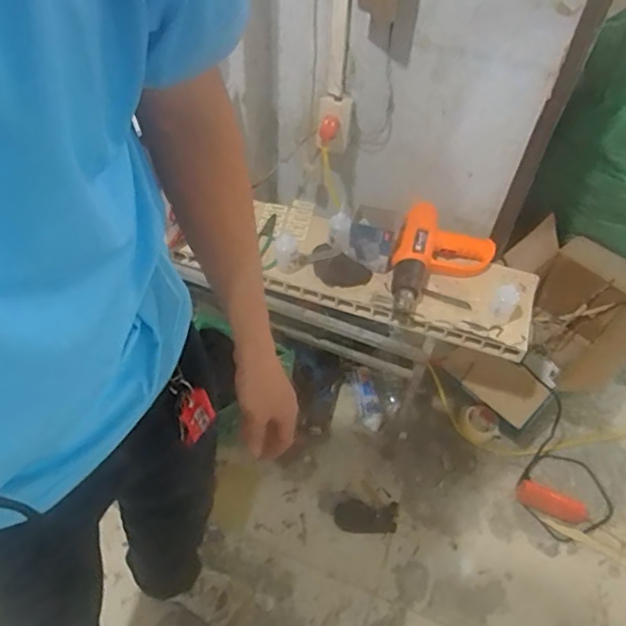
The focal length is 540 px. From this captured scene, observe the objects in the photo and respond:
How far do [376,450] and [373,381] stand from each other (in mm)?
193

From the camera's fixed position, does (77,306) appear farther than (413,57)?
No

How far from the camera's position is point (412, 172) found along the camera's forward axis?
46.43 inches

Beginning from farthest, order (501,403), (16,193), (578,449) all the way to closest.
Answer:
(578,449)
(501,403)
(16,193)

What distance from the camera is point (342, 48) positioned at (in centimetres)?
101.3

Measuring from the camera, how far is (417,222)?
3.746 feet

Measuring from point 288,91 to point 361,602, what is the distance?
113.3 centimetres

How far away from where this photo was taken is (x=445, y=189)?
1.162 meters

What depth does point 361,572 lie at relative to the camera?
48.86 inches

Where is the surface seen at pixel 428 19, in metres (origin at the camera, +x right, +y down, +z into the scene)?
(0.206, -0.524, 0.957)

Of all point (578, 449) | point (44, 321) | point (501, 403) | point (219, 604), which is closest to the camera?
point (44, 321)

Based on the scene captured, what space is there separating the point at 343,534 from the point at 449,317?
611mm

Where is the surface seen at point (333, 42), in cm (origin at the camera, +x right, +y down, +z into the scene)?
(3.9, -50.8, 100.7)

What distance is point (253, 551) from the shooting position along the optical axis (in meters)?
1.261

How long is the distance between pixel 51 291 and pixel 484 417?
4.387 ft

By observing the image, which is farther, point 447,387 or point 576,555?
point 447,387

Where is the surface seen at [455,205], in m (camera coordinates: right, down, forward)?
(0.313, -0.235, 1.177)

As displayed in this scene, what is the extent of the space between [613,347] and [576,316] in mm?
130

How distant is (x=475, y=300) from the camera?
106.9cm

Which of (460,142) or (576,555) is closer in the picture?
(460,142)

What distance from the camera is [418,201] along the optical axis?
1199 millimetres

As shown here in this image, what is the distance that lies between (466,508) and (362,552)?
284mm

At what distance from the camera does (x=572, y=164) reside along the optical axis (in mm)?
1390
